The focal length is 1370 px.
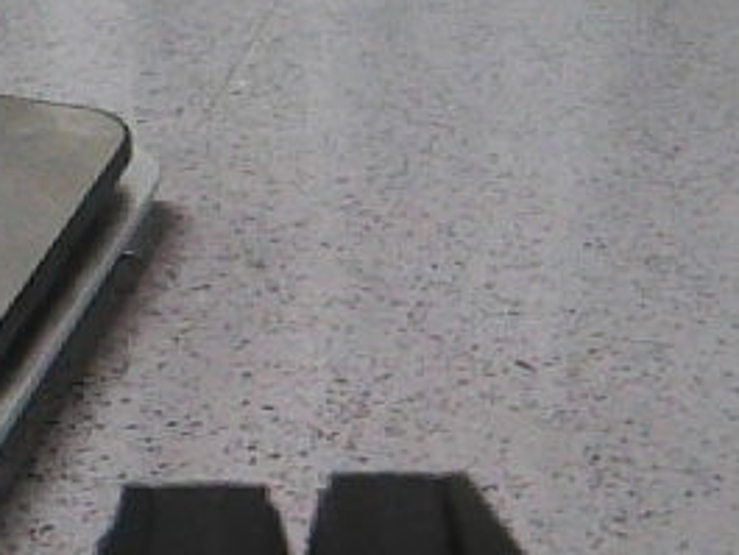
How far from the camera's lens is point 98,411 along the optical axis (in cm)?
34.3

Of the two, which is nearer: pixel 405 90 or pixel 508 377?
pixel 508 377

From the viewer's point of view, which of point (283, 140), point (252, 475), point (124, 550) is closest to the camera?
point (124, 550)

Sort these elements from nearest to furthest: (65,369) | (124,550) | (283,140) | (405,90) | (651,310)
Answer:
1. (124,550)
2. (65,369)
3. (651,310)
4. (283,140)
5. (405,90)

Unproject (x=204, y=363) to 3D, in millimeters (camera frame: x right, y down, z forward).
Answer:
(-44, 23, 364)

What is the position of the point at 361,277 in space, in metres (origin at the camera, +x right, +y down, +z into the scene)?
(-0.003, 0.000, 0.406)

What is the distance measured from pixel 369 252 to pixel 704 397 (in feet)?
0.352

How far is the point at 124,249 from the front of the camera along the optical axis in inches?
16.15

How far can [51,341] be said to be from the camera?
0.331 meters

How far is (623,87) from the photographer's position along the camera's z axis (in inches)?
21.19

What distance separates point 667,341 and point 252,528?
30.0cm

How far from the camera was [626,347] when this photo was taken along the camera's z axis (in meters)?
0.385

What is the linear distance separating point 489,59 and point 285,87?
0.089 metres

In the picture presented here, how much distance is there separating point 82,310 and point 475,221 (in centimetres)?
14.3

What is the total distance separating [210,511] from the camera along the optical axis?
0.341 ft

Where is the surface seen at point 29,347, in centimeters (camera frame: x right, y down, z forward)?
(-8.2, 1.7, 32.7)

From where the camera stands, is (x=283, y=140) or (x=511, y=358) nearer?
(x=511, y=358)

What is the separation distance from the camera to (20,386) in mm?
315

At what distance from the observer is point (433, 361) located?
0.372 meters

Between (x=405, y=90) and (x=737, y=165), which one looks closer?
(x=737, y=165)

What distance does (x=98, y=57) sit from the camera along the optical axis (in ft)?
1.759

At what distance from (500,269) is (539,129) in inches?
4.03

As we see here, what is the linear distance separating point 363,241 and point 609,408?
101 mm
